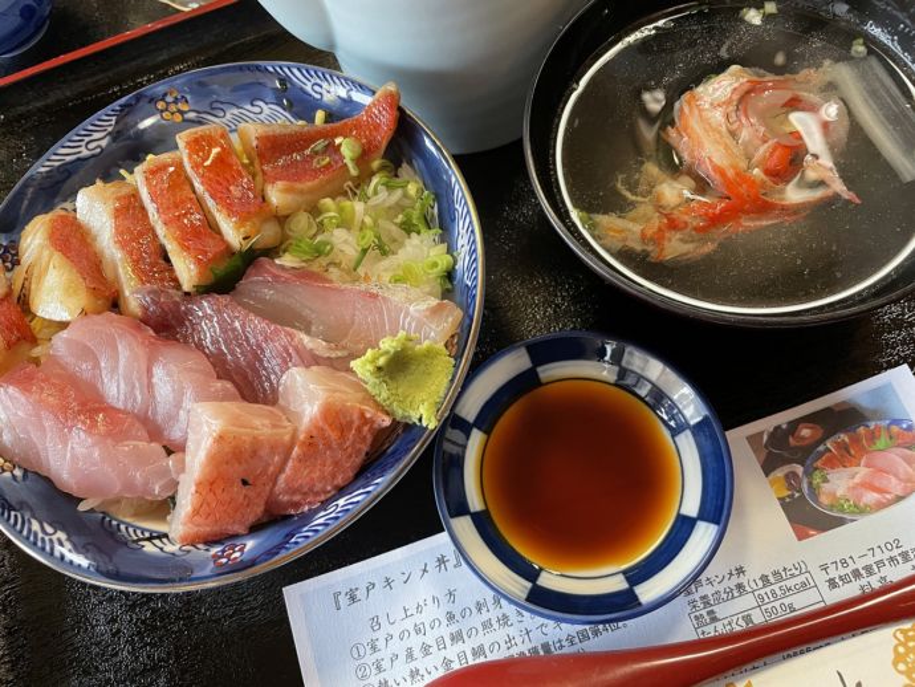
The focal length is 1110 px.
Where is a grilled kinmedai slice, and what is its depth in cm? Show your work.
Pixel: (318, 153)
Edges: (256, 179), (397, 120)
Size in pixels = sqrt((397 - 256)**2 + (179 - 120)**2) = 153 px
Actual size ~ 5.0 cm
Distance = focal length * actual size / size in pixels = 1110 * 5.0 / 153 = 36.3 cm
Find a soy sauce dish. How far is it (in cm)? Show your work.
Pixel: (582, 478)
Edges: (458, 403), (712, 555)
Size in pixels = sqrt((712 - 458)**2 + (555 - 403)**2) = 296 px
Actual size ~ 9.4 cm
Distance = focal length * actual size / size in pixels = 1110 * 9.4 / 296 = 35.2 cm
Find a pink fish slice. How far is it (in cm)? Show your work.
Pixel: (324, 435)
Edges: (299, 512), (344, 373)
Size in pixels = sqrt((344 - 299)**2 + (512 - 373)**2) = 146 px
Actual size ~ 4.3 cm
Distance = focal length * actual size / size in pixels = 1110 * 4.3 / 146 = 32.7 cm
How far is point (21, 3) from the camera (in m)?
0.438
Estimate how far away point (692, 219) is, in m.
0.357
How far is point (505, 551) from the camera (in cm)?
34.0
